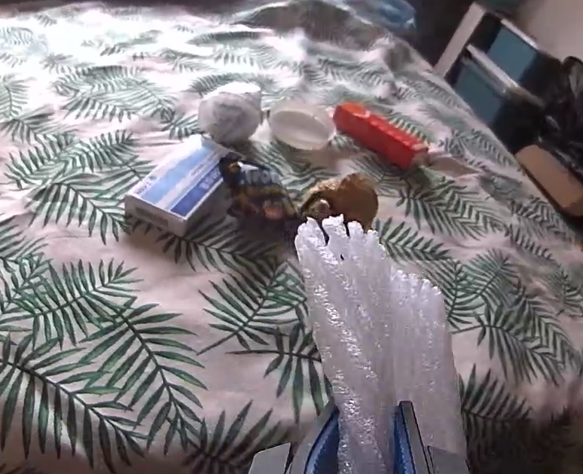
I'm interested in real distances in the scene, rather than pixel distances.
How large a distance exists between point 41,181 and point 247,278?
23.9 centimetres

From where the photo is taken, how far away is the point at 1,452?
0.778ft

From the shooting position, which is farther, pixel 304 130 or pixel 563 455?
pixel 304 130

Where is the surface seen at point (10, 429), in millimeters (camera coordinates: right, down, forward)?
(-189, 114, 243)

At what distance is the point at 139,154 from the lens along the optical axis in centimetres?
49.7

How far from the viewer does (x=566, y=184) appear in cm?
128.2

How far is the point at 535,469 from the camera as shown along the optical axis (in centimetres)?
43.6

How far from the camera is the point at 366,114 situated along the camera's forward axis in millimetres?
644

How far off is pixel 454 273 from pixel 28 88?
0.606 m

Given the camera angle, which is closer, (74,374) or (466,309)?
(74,374)

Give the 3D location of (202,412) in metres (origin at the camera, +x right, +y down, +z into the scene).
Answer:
(-0.063, 0.116, 0.295)

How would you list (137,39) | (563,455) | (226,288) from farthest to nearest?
(137,39), (563,455), (226,288)

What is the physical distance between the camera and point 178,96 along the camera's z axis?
598mm

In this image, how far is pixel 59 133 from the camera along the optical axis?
48.8cm

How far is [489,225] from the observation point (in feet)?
1.860

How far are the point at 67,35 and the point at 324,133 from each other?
20.25 inches

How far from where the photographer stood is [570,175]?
4.433 ft

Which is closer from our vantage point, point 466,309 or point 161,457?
point 161,457

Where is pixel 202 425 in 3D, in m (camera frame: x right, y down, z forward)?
(-0.062, 0.123, 0.288)

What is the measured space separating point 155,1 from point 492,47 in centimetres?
137.3

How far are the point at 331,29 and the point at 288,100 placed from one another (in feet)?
1.497

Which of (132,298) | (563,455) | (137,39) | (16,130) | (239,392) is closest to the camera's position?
(239,392)

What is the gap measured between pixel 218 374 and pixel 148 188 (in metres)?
0.194
